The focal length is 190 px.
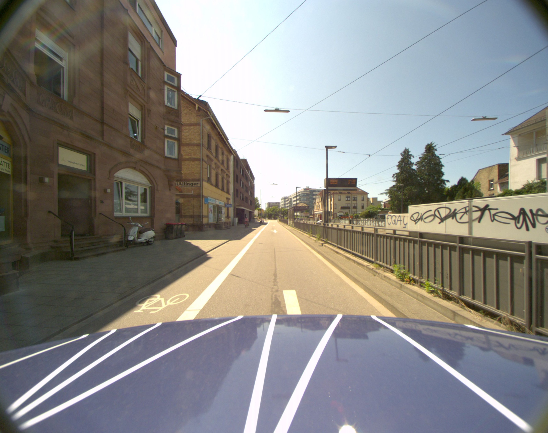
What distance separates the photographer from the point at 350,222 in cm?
3405

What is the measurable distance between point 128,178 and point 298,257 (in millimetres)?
9372

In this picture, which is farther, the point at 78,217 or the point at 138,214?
the point at 138,214

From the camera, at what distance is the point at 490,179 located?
40769 millimetres

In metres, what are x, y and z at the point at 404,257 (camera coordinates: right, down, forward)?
(2.42, 0.72, 3.61)

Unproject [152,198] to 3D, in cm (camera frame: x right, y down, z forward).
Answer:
(-733, -119, 1154)

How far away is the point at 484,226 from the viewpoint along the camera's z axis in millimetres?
2276

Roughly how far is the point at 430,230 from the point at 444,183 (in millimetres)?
46741

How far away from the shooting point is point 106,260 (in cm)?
685

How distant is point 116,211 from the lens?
30.4 ft

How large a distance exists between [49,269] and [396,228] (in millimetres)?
9357

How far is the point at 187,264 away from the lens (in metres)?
6.93

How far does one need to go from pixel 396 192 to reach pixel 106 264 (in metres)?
47.6

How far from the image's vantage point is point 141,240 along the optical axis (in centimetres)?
934

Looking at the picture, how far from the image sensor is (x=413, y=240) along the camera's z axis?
11.2 ft

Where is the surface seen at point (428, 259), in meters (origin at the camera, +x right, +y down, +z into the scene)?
(2.43, 0.65, 3.05)

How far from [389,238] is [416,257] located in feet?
3.09

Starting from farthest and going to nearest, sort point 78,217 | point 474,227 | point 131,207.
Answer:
point 131,207, point 78,217, point 474,227

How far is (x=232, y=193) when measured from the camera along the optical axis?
116ft

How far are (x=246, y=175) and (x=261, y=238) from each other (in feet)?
130

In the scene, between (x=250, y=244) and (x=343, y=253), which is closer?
(x=343, y=253)

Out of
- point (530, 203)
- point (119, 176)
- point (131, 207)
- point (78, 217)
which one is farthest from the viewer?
point (530, 203)
